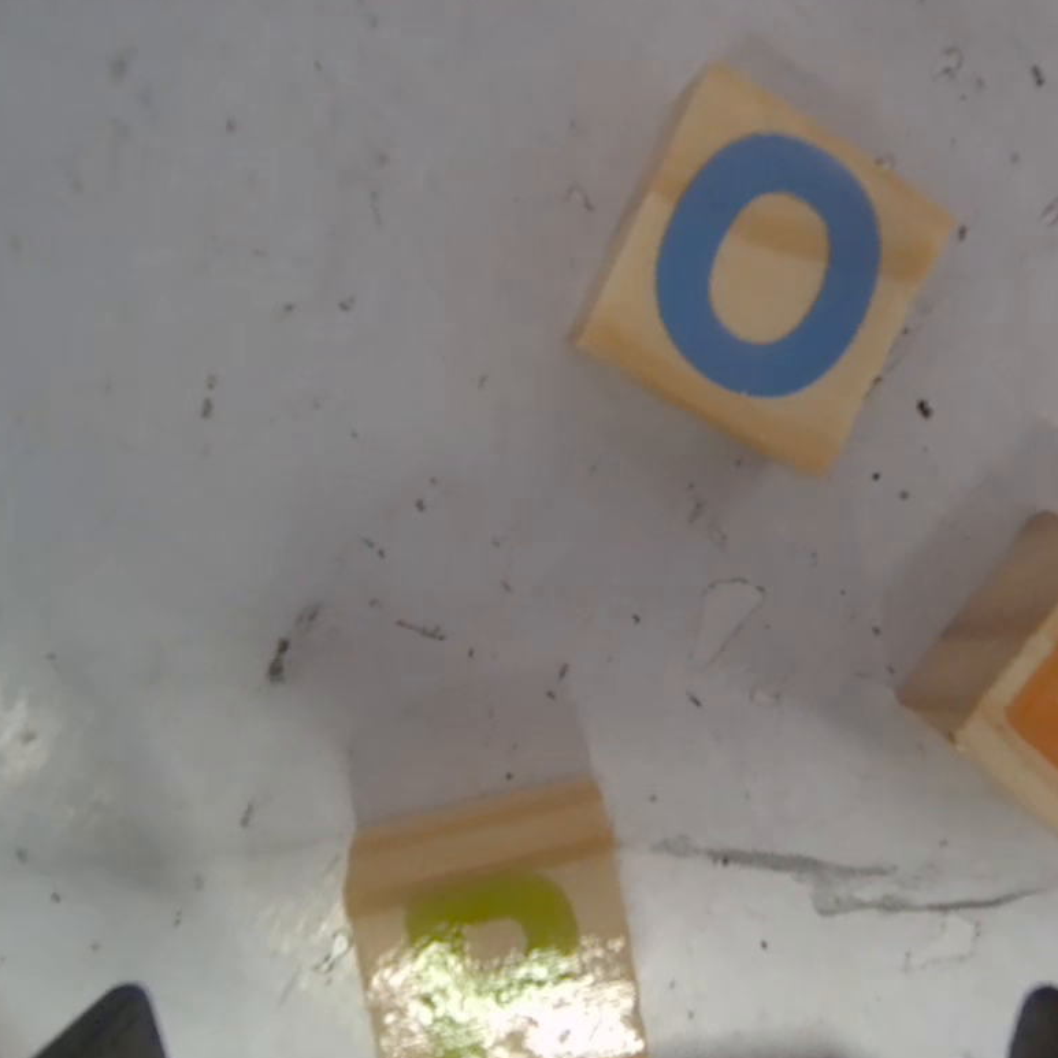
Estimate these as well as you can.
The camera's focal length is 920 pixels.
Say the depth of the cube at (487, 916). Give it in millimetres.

around 102 mm

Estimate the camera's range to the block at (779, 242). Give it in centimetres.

around 9.4 cm

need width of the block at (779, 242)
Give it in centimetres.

around 3.1 cm

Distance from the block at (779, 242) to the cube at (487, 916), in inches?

around 2.9 in

